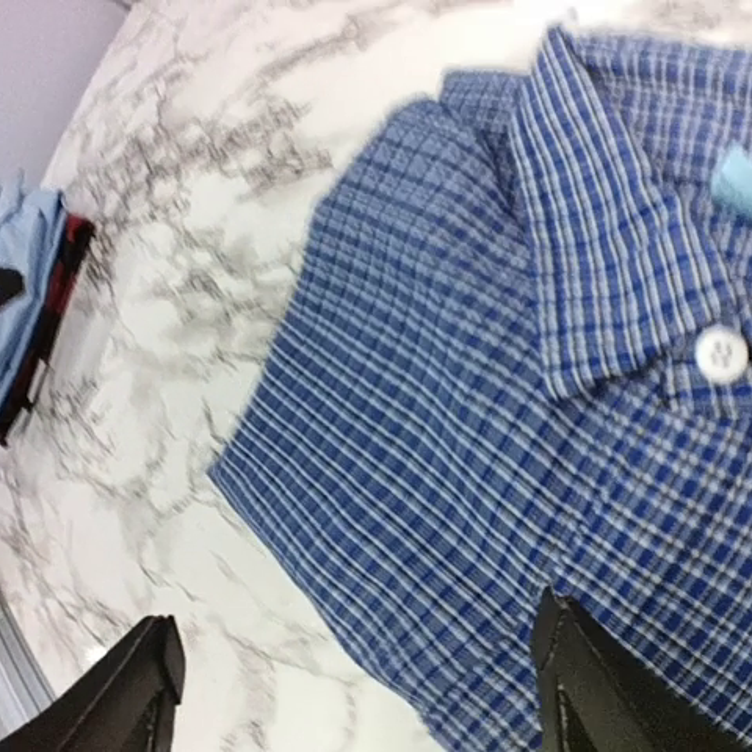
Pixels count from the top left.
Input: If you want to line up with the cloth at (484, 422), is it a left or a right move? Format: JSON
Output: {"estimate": "right"}
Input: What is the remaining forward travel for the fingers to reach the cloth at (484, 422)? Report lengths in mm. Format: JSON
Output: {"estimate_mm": 53}
